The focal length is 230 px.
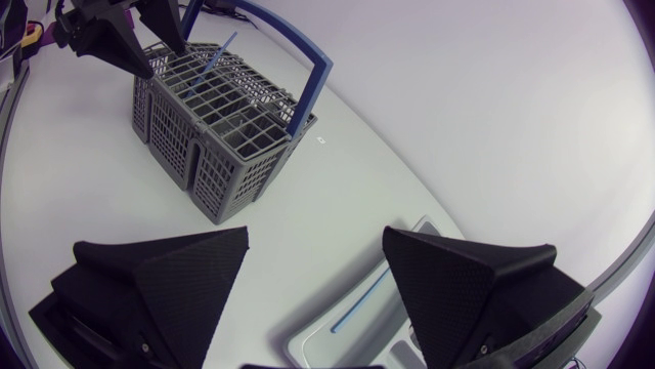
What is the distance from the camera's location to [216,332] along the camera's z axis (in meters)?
0.175

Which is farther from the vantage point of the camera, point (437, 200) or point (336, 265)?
point (437, 200)

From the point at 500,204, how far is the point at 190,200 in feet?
2.470

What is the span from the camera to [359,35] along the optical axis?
64.9 cm

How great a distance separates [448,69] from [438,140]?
0.213m

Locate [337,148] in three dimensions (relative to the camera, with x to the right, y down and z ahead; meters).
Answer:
(0.043, -0.055, 0.517)

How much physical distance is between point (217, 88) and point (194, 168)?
9.2 cm

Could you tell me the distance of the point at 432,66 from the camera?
55.5cm

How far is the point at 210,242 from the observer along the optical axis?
0.227 feet

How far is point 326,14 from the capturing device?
0.687 meters

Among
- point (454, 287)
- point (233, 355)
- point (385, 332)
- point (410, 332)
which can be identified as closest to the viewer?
point (454, 287)

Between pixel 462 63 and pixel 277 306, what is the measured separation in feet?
2.264

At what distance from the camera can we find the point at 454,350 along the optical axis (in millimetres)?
44

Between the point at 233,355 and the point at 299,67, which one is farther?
the point at 299,67

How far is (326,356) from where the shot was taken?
0.684ft

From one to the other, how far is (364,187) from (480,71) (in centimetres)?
46.2

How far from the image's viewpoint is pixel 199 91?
217 millimetres

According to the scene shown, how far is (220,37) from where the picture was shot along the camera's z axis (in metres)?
0.628

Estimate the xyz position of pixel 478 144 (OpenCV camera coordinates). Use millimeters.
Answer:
(450, -81, 539)

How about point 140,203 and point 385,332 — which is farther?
point 385,332

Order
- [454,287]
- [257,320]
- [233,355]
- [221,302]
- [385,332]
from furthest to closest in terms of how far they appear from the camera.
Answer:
[385,332], [257,320], [233,355], [221,302], [454,287]

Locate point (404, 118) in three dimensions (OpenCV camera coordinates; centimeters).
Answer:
(26.0, -16.3, 65.2)

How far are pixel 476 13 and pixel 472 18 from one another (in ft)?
0.077
